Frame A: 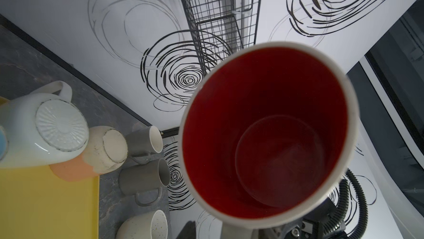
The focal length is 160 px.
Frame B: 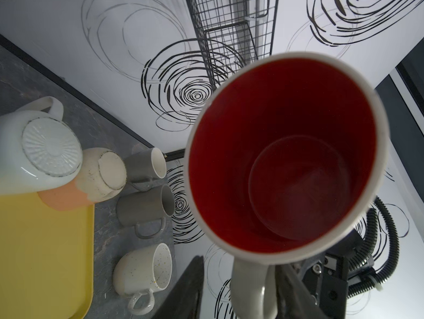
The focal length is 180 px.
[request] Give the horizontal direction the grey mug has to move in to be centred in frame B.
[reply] Right
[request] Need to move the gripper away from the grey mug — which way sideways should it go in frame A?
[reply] Right
